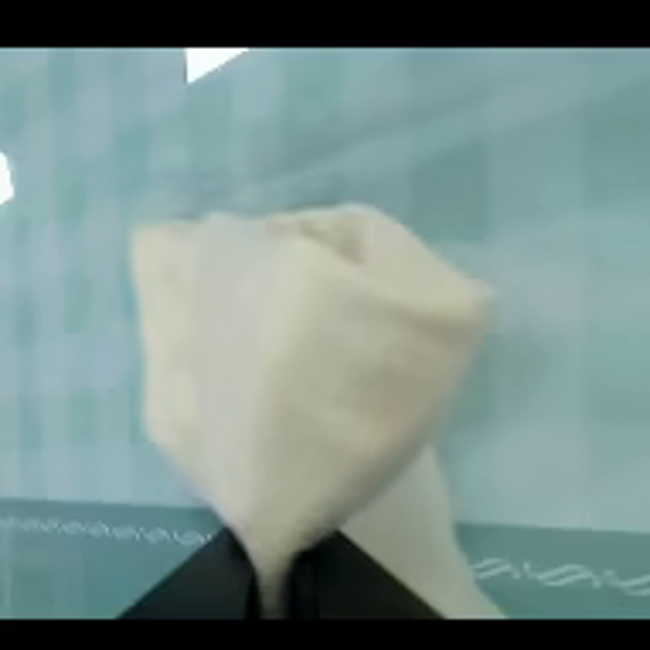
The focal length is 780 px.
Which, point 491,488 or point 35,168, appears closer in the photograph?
point 491,488

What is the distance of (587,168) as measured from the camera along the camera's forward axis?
0.983ft

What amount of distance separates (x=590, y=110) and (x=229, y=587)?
0.756ft

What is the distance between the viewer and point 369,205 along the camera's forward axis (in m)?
0.369

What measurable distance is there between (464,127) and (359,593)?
238mm

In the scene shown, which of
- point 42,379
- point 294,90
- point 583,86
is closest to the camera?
point 583,86

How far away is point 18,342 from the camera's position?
0.533 m

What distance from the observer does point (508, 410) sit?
0.326 meters

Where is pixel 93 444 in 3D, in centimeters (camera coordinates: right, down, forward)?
(-14.4, 7.4, 47.3)

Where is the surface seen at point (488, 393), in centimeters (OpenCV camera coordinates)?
(6.8, 2.9, 33.0)

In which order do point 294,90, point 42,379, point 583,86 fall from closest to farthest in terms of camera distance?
1. point 583,86
2. point 294,90
3. point 42,379

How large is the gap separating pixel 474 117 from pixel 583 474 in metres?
0.150

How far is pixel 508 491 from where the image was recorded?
0.325 m

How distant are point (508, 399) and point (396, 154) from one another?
120mm

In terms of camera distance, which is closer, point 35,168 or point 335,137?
point 335,137

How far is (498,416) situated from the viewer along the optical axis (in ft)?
1.077

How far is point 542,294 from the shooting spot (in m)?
0.315

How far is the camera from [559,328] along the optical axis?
1.021ft

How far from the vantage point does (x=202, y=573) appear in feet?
0.481

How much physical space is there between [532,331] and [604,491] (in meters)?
0.067

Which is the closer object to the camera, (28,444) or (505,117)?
(505,117)

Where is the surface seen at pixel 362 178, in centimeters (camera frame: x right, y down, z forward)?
(1.7, -6.8, 37.0)
